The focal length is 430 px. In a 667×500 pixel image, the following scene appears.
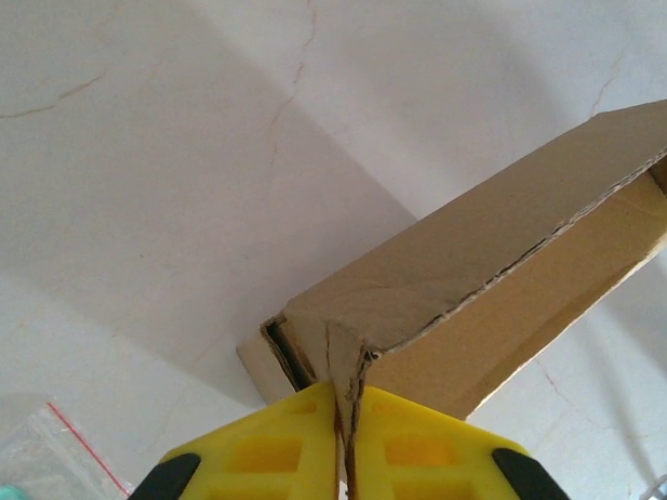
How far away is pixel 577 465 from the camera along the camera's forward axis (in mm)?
305

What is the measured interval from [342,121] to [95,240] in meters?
0.170

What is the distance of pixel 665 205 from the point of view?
14.9 cm

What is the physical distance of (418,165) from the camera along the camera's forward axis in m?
0.306

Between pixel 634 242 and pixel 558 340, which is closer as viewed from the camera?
pixel 634 242

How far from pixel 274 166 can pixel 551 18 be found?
0.304 m

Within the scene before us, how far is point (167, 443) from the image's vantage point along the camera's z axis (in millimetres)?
225

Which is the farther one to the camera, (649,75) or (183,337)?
(649,75)

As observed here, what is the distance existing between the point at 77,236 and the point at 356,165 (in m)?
0.173

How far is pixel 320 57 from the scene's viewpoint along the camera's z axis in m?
0.296

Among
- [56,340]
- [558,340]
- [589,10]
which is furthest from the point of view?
[589,10]

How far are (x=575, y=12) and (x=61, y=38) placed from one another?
424mm

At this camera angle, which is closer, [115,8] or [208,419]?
[208,419]

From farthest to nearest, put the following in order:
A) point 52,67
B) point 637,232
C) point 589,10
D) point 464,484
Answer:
point 589,10
point 52,67
point 637,232
point 464,484

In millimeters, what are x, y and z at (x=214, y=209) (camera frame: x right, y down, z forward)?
(-71, -24, 255)

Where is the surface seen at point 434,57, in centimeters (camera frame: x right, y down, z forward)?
(7.8, -15.0, 32.8)

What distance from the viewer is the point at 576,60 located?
381 millimetres

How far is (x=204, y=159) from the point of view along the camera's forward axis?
25.8 centimetres

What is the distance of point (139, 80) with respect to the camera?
25.4cm

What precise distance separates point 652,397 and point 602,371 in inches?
2.19

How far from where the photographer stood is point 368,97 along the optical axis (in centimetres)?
30.3

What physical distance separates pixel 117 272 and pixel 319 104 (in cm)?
16.5

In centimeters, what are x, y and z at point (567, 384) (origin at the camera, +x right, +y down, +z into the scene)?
(17.5, 10.1, 31.4)
